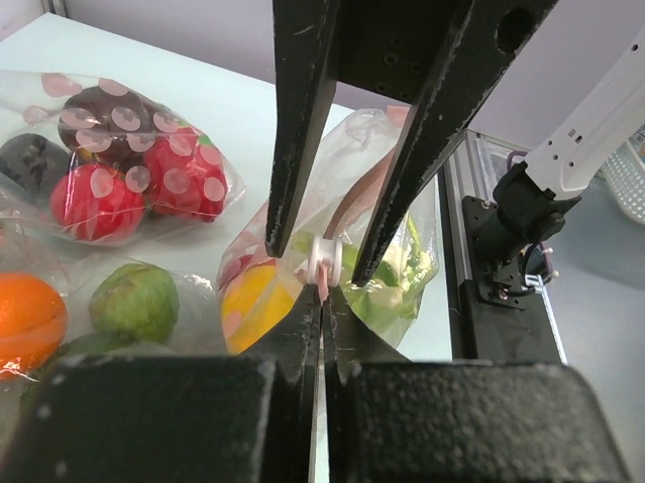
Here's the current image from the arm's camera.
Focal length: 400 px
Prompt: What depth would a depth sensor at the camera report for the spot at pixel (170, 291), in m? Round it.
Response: 0.34 meters

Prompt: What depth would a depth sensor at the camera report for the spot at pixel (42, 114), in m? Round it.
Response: 0.37 meters

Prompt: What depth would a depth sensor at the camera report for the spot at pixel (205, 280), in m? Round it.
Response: 0.43 meters

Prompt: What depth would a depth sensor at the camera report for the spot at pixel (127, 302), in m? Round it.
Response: 0.32 meters

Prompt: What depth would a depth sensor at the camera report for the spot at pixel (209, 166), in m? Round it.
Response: 0.42 meters

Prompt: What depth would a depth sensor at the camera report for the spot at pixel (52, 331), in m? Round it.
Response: 0.28 meters

